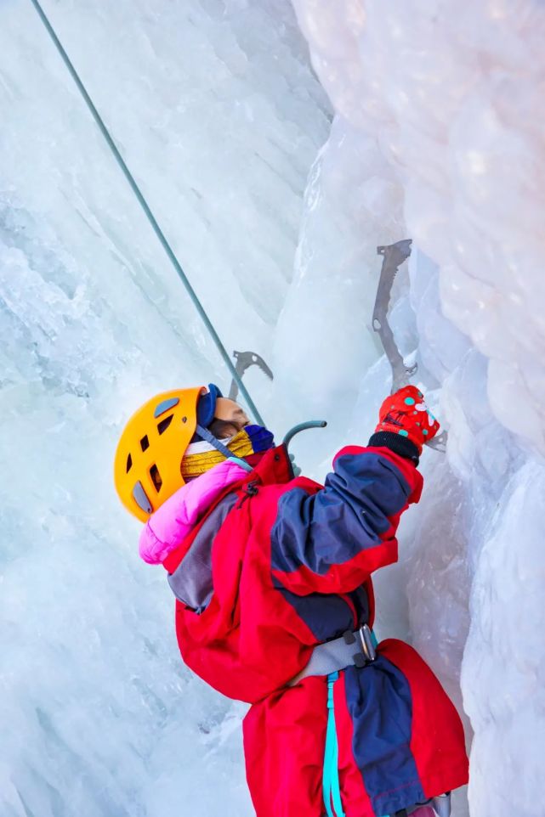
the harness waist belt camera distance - 299cm
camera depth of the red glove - 293cm
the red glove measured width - 12cm
